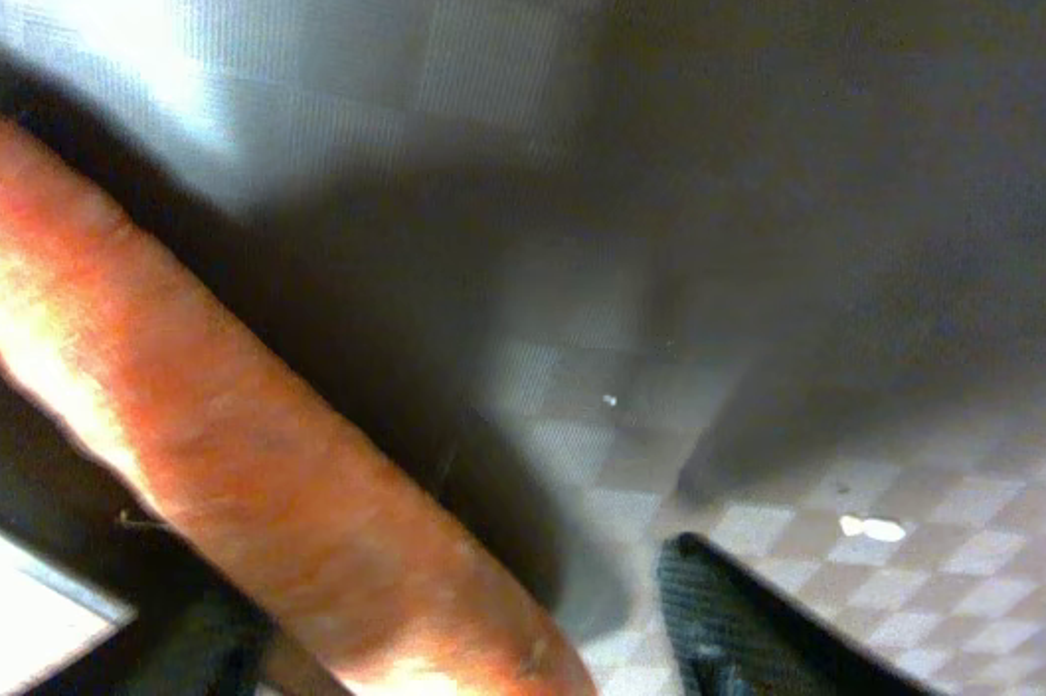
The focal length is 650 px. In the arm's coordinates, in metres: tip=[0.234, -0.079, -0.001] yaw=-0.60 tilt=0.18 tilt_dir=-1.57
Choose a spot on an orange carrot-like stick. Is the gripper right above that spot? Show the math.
Orange carrot-like stick: at (107, 333)
Spot straight below the gripper: (455, 568)
Offset right in the image ≈ -0.035 m
Offset up in the image ≈ 0.046 m
Image right, in the arm's axes = (cos(yaw), sin(yaw)) = (cos(-0.60), sin(-0.60)) = (0.825, -0.565)
Image up, in the arm's axes = (-sin(yaw), cos(yaw)) = (0.565, 0.825)
Move = offset right × image right + offset up × image up = -0.035 × (0.825, -0.565) + 0.046 × (0.565, 0.825) = (-0.003, 0.058) m
Goal = tip + move = (0.234, -0.079) + (-0.003, 0.058) = (0.231, -0.021) m
Distance to move = √((-0.003)² + 0.058²) = 0.058 m
Lined up (within 0.02 m)? 0.058 ≥ 0.02, so no
